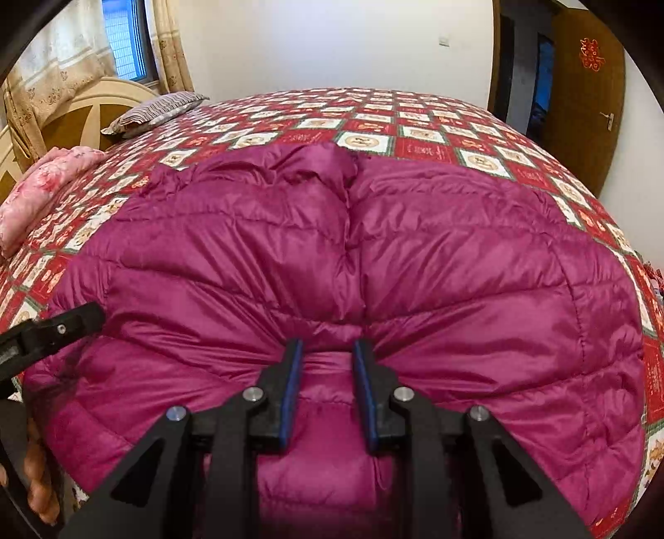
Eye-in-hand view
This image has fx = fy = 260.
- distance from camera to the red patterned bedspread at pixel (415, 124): 425 millimetres
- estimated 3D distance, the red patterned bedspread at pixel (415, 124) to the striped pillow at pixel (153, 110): 1284 millimetres
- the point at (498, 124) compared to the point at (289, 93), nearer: The point at (498, 124)
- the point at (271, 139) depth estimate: 366 millimetres
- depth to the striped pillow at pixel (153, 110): 858 millimetres
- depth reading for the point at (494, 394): 91 millimetres
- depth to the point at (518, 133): 509 millimetres
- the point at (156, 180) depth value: 193 millimetres
